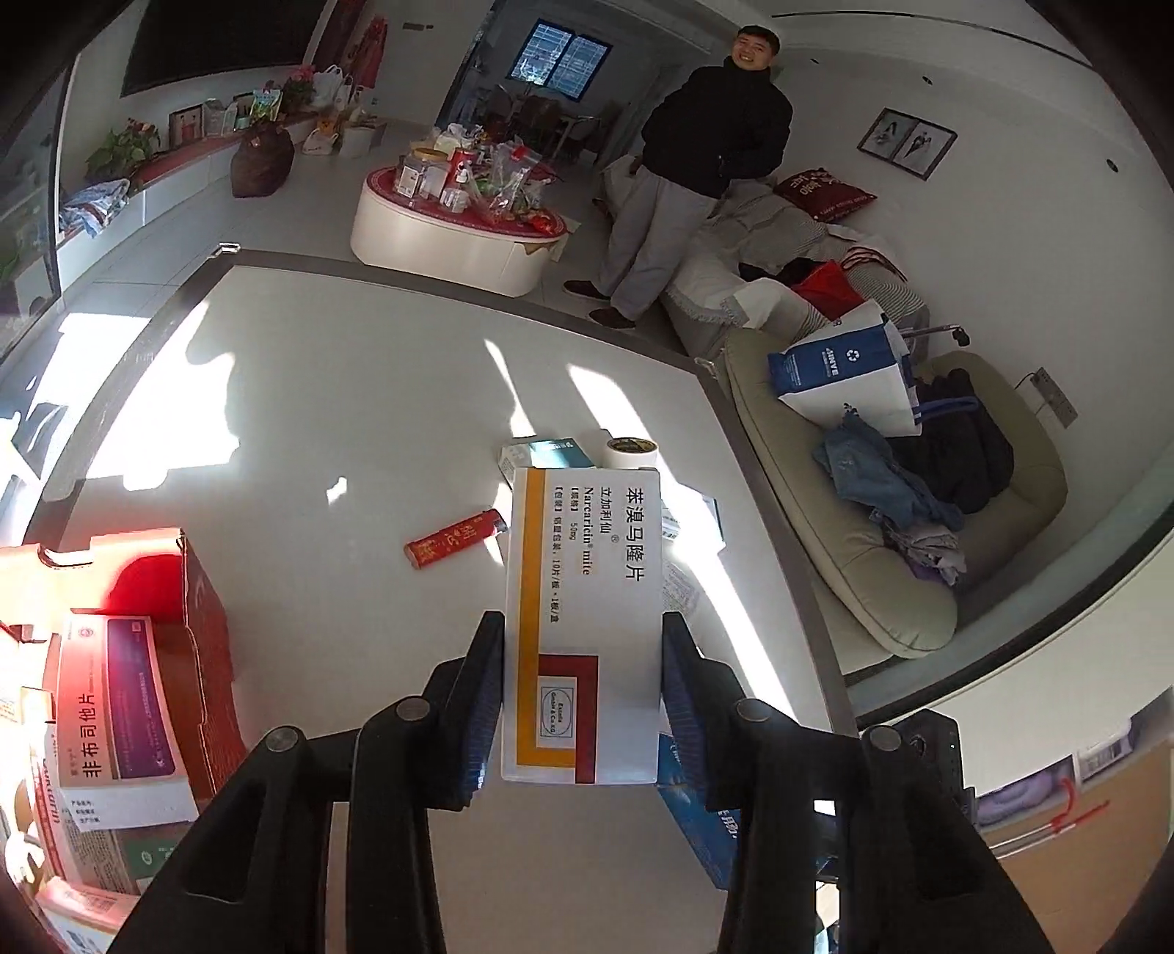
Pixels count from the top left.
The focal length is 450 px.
1. How much jaw opening does the white box located at 584,623 require? [m] Number only.
0.040
2. Can you tell how far the table located at 353,411 is from the camera? [m] Number only.
0.327
